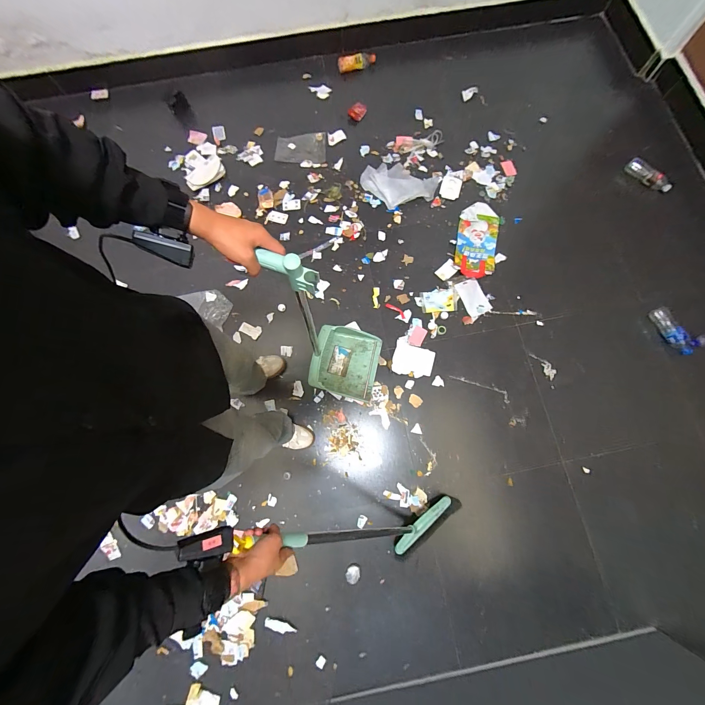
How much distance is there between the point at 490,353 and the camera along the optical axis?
1.336m

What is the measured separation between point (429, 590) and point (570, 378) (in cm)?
101.3

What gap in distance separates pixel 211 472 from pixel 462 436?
1047mm

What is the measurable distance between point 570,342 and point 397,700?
1.780 m

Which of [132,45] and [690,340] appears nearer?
[690,340]

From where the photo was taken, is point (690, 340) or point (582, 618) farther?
point (690, 340)

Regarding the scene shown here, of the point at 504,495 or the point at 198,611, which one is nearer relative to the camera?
the point at 198,611

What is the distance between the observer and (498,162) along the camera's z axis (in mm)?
1557

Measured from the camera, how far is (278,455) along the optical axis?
1252mm

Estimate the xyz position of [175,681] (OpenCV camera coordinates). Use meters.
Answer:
(-0.611, 1.135, 1.052)

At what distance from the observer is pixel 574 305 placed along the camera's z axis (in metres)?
1.392

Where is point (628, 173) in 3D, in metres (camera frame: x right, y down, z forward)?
(1.389, -0.899, 1.533)

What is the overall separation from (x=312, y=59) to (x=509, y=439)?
2220 millimetres

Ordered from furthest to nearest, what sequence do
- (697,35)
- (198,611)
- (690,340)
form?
(697,35), (690,340), (198,611)

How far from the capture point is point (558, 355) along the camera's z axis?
132.8cm

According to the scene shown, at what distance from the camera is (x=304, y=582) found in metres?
1.134

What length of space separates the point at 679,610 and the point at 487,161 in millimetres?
1978

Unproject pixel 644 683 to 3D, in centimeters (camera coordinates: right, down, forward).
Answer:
(94.2, 106.6, 98.1)

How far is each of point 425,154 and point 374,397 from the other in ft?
4.076

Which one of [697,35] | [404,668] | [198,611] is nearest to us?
[198,611]

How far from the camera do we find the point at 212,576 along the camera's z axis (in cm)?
39.9

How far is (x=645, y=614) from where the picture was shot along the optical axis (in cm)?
109.3

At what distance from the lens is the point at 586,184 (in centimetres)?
161.5
